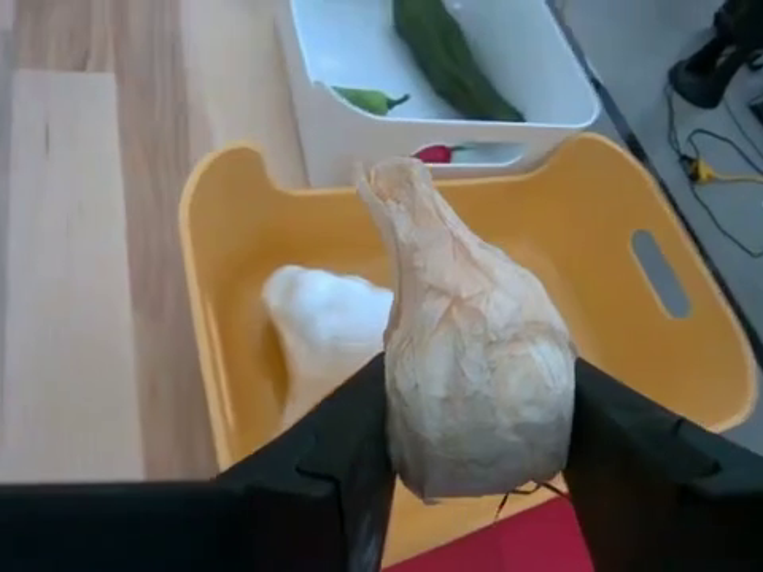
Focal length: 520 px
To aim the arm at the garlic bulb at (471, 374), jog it 0.3 cm left and 1.4 cm up.
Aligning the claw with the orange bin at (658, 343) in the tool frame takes 9.9 cm right and 5.4 cm down.
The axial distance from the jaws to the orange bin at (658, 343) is 12.3 cm.
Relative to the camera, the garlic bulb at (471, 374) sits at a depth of 8.3 cm.
